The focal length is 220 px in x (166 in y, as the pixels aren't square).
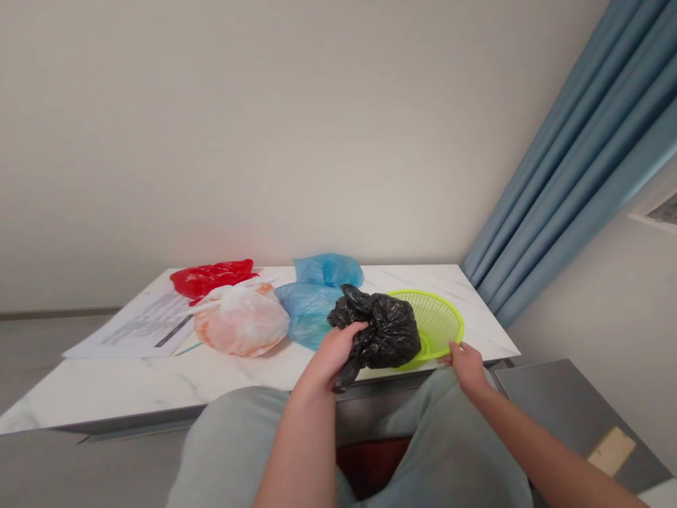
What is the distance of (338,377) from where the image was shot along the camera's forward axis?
28.7 cm

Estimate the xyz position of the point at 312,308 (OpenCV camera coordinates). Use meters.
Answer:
(-0.067, 0.208, 0.691)

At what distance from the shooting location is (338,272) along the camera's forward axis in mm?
891

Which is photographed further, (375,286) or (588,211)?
(375,286)

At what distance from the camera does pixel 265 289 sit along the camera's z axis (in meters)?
0.722

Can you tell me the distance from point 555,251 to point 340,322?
2.102 ft

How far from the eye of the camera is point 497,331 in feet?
2.171

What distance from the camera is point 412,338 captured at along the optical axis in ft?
1.118

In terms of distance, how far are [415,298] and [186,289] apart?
2.340ft

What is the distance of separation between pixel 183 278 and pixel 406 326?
0.765 m

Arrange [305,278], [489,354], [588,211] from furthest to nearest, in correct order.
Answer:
1. [305,278]
2. [489,354]
3. [588,211]

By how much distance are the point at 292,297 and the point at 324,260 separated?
0.261 metres

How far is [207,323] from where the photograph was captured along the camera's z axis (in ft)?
2.124

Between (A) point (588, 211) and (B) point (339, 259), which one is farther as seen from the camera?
(B) point (339, 259)

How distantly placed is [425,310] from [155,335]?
785mm

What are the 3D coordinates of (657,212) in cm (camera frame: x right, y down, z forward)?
(80.1, -14.8, 34.5)

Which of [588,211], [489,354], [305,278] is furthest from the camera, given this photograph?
[305,278]

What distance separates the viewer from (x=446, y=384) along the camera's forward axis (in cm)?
47.8

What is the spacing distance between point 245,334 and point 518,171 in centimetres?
100.3

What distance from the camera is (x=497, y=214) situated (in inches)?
27.60

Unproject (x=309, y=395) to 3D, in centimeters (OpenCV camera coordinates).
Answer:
(-3.2, 22.5, 28.3)

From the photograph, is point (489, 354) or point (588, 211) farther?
point (489, 354)

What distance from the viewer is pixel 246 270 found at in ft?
3.165
